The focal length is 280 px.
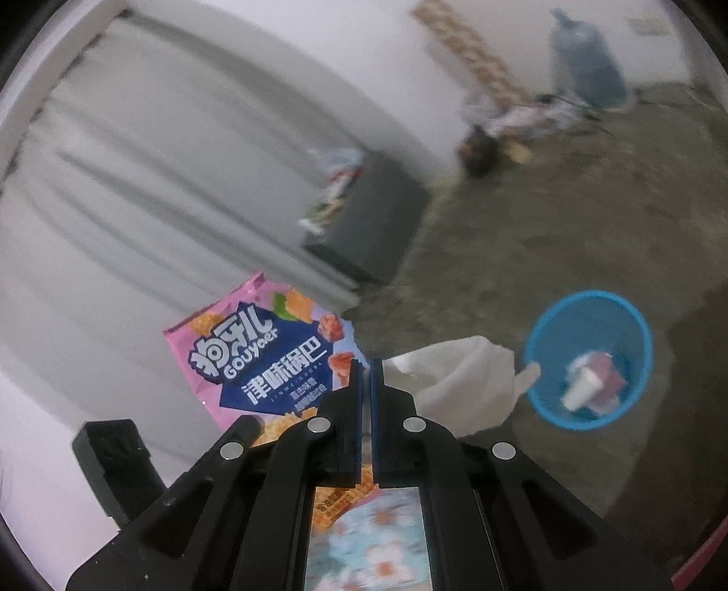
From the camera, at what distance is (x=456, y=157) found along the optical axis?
4.216ft

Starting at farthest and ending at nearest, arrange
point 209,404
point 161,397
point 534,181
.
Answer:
point 161,397
point 534,181
point 209,404

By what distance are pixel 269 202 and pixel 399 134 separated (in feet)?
2.409

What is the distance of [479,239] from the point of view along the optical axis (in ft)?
3.259

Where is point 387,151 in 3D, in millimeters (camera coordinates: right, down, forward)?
(125, -792, 1386)

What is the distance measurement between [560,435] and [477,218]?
0.865m

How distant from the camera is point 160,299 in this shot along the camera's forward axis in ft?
3.449

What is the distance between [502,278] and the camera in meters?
0.822

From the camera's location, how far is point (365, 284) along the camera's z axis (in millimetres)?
1559

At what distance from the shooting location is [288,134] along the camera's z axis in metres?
1.290

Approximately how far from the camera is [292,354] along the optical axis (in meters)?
0.186

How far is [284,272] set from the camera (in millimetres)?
1316

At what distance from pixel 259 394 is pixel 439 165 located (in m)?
1.403

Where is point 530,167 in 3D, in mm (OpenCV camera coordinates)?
(669, -529, 899)

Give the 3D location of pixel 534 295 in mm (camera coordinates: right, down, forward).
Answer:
(490, -5, 696)

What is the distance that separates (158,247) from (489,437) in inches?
57.28

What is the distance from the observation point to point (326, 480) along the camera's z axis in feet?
0.194

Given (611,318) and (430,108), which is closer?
(611,318)

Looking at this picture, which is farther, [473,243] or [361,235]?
[361,235]

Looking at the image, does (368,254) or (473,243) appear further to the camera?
(368,254)

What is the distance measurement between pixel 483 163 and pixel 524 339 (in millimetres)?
839

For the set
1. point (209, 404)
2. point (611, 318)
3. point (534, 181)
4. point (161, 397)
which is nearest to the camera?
point (209, 404)

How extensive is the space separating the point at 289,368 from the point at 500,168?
1.253 meters
